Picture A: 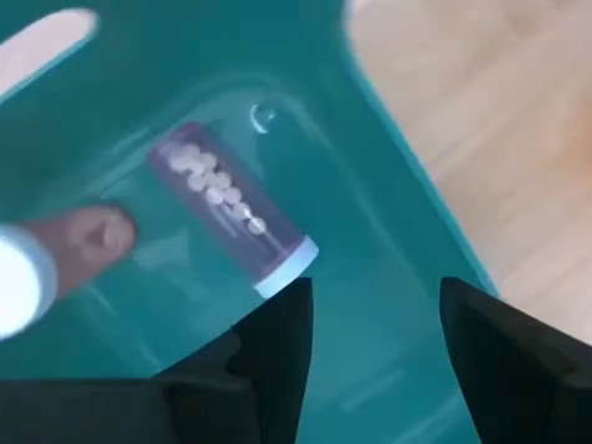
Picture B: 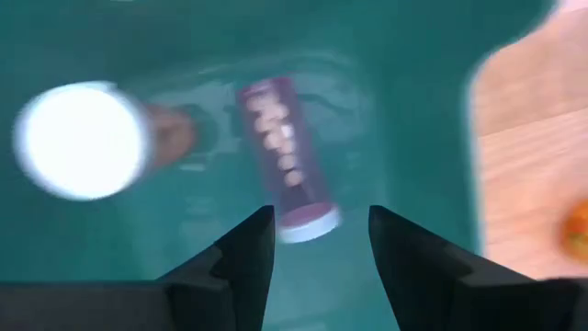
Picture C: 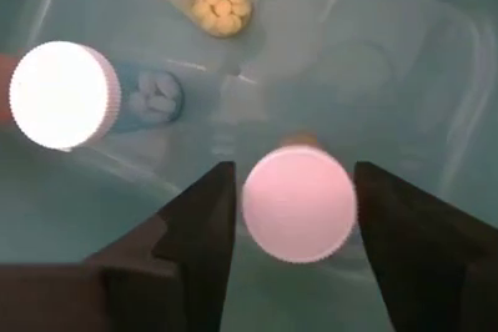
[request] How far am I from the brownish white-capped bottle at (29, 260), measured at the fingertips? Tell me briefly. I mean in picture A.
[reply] Estimated at 8.6 cm.
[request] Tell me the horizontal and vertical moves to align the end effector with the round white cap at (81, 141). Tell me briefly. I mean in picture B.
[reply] The move is 5.9 cm left and 3.8 cm up.
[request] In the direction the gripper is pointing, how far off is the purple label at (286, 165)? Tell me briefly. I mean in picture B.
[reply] Around 2.7 cm to go.
